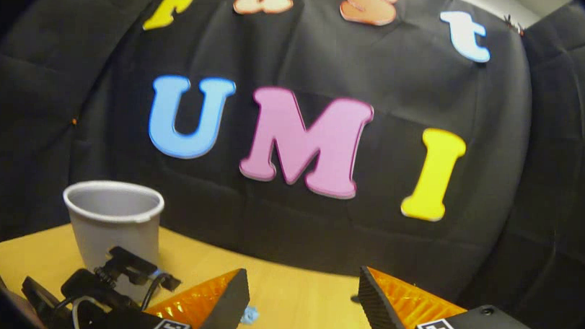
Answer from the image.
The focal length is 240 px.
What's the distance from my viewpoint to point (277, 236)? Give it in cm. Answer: 76.5cm.
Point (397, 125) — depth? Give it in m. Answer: 0.676m.
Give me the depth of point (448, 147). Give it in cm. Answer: 64.7cm.
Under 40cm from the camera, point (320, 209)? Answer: No.
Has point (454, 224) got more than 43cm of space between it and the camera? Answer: Yes.
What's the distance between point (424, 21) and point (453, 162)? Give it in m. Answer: 0.638m.
